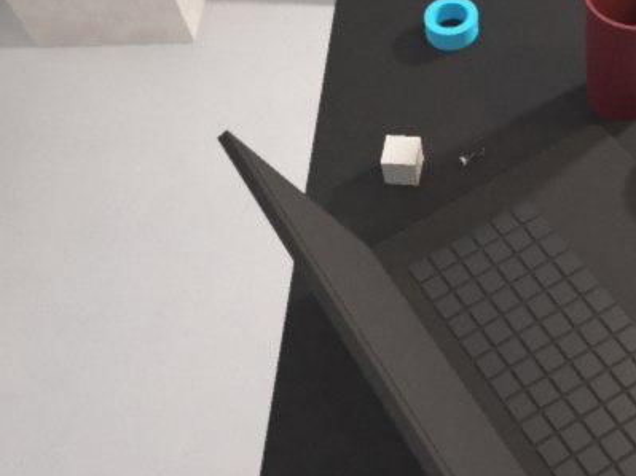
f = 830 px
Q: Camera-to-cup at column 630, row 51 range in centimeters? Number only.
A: 61.4
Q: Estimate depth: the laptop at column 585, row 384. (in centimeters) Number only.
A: 56.4
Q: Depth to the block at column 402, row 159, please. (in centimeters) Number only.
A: 68.0
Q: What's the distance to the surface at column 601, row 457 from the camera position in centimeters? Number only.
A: 53.4
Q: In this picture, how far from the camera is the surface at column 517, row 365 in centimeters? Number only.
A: 58.2
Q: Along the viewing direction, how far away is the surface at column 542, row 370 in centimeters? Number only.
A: 57.6
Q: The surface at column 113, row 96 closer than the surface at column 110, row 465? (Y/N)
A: N.
